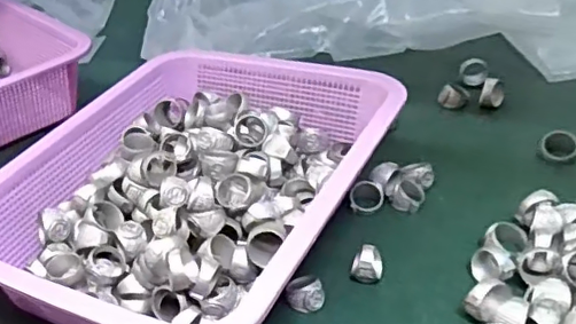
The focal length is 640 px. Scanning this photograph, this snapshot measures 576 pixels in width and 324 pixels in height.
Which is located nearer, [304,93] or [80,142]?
[80,142]

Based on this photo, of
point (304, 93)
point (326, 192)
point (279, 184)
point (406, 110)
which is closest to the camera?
point (326, 192)

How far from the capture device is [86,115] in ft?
1.581

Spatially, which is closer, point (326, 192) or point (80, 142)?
point (326, 192)

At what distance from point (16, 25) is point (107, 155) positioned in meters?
0.309

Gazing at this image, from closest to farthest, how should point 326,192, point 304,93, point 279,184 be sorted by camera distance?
point 326,192 → point 279,184 → point 304,93

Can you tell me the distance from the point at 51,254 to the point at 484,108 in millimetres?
410

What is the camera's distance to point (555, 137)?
55.2cm

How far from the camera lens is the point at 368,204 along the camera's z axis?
502mm

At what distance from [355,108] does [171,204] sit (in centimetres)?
18.3

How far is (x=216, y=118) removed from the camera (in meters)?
0.519

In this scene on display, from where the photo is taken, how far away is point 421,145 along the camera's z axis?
0.579m

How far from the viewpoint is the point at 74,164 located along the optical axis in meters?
0.470

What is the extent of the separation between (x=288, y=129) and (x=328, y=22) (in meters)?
0.198

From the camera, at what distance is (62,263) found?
411 mm

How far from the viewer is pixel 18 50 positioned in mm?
705

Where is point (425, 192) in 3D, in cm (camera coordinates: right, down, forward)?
(10.2, 2.5, 51.7)

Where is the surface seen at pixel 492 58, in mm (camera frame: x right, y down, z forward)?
(197, -101, 690)

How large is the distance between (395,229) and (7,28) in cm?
51.5

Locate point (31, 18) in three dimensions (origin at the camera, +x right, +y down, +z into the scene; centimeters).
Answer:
(-28.8, -16.2, 69.1)

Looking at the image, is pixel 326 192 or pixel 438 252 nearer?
pixel 326 192

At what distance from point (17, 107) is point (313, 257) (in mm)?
325

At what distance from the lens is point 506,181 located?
1.771ft
